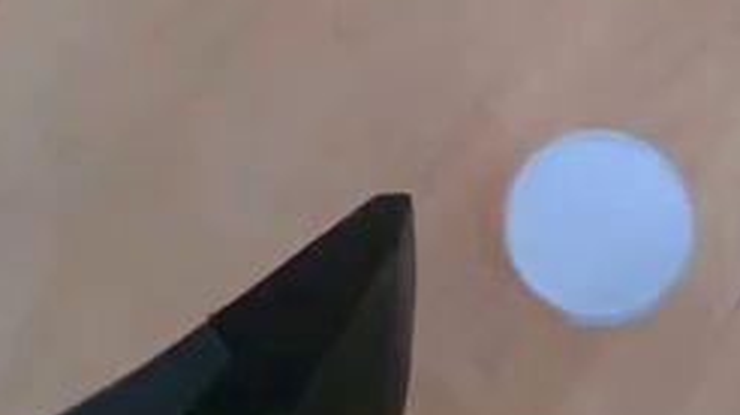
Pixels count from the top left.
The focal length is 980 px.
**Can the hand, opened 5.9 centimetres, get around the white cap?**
Yes

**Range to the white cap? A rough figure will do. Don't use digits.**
Fourteen centimetres

